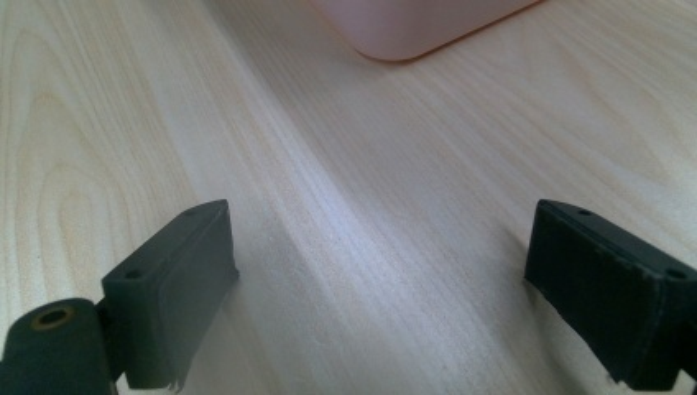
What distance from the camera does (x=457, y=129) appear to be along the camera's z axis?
0.151 m

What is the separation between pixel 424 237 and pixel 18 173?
168 millimetres

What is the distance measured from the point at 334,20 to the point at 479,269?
13.6 centimetres

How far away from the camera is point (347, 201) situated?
0.134 metres

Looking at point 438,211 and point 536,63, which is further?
point 536,63

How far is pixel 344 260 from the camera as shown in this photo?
0.123 m

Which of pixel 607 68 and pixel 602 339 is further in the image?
pixel 607 68

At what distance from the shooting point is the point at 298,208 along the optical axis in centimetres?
13.3

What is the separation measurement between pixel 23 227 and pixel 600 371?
0.197m

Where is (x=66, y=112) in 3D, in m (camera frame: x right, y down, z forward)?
(-0.129, -0.039, 0.163)

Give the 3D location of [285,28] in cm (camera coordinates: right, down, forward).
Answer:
(-3.3, -8.9, 18.7)

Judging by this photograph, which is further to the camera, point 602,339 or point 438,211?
point 438,211

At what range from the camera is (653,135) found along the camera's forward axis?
0.147 m

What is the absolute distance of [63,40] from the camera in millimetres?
189

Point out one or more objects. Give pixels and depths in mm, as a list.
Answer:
- box (410, 25): 153 mm

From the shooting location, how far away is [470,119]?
0.503ft

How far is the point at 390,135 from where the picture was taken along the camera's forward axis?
149 millimetres

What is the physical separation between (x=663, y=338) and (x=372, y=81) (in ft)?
0.451
